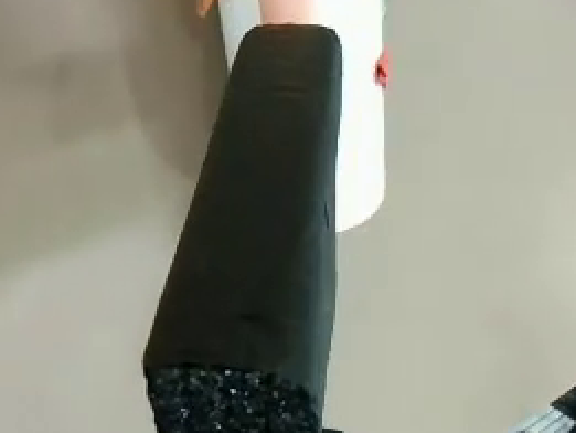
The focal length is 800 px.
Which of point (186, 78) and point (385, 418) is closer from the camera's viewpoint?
point (186, 78)

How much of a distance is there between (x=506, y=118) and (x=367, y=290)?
106 millimetres

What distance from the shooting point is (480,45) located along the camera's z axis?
331mm

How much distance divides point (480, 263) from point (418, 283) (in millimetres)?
50

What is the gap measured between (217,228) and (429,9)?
0.741 ft

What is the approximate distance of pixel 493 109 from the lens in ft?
1.168

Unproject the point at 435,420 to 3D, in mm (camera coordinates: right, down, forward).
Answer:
(88, 119, 457)

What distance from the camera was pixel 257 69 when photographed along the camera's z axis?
4.89 inches

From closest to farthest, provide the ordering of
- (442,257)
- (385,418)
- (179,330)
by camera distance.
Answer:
(179,330) → (442,257) → (385,418)

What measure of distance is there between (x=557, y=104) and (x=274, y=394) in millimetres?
350

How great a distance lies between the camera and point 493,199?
15.36 inches

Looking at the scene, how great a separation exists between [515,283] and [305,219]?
0.370 meters

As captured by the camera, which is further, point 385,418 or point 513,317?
point 513,317

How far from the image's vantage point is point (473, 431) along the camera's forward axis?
504 mm

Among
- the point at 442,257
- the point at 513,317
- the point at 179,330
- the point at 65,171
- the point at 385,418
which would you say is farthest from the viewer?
the point at 513,317

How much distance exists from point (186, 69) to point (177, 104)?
11 millimetres

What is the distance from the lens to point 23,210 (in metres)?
0.222

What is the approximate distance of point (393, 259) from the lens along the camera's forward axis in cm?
35.4

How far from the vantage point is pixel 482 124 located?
35.6cm

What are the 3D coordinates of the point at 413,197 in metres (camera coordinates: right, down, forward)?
(0.055, -0.008, 0.344)

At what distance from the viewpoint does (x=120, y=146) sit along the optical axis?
23.5 cm

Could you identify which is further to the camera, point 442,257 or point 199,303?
point 442,257

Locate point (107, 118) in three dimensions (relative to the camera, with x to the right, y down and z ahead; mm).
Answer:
(-52, -29, 227)
